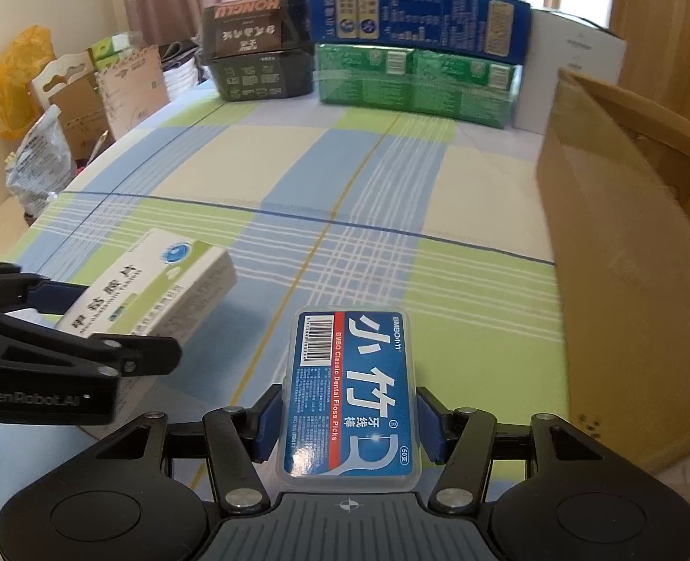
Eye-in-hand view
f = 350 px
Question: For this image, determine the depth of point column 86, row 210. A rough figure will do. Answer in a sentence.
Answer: It's 14 in away.

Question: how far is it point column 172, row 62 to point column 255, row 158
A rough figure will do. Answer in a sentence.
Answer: My estimate is 49 in.

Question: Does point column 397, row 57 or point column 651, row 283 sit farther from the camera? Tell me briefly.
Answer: Farther: point column 397, row 57

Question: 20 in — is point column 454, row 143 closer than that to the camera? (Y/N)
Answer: Y.

